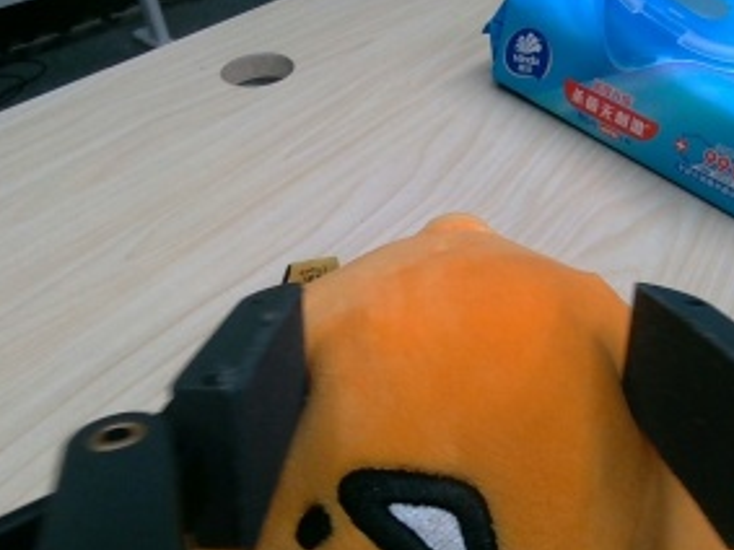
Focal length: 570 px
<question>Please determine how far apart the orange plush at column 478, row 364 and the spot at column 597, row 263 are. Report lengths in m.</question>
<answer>0.175 m</answer>
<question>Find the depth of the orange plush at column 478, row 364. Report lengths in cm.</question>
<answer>9.6 cm</answer>
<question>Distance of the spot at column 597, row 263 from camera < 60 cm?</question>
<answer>Yes</answer>
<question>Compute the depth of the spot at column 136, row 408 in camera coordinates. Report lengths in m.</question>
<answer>0.216 m</answer>
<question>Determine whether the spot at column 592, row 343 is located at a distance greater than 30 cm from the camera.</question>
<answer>No</answer>
